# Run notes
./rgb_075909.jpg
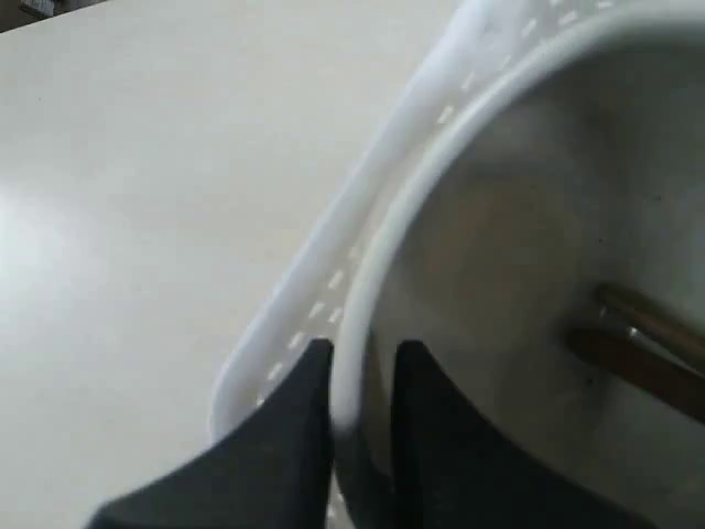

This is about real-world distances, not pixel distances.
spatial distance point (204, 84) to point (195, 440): 0.195 meters
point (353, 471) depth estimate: 0.092 meters
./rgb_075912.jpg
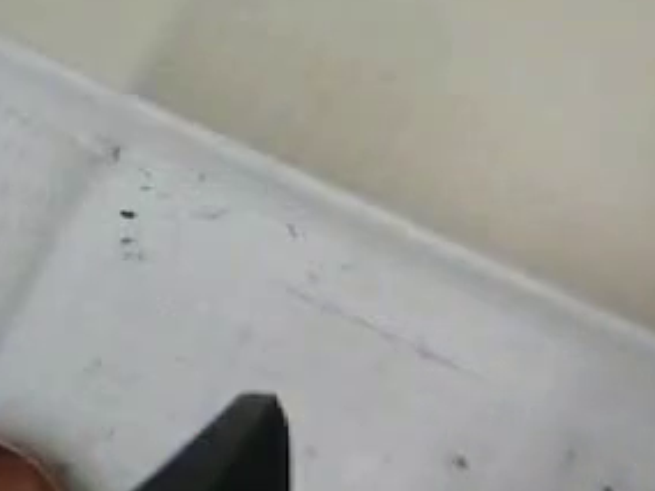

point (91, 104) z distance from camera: 0.313 meters
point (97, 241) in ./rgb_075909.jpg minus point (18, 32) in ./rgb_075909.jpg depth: -0.160 meters
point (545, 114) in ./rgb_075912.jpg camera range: 0.306 meters
